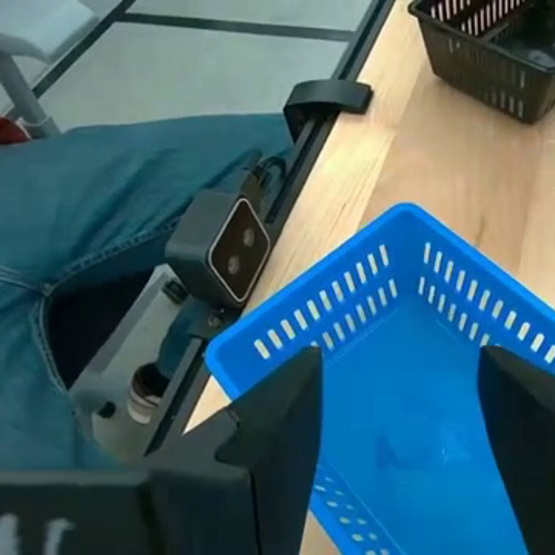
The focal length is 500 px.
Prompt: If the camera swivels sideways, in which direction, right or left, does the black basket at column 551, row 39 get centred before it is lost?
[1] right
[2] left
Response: [1] right

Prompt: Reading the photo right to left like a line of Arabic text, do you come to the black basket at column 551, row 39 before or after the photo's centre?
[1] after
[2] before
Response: [2] before

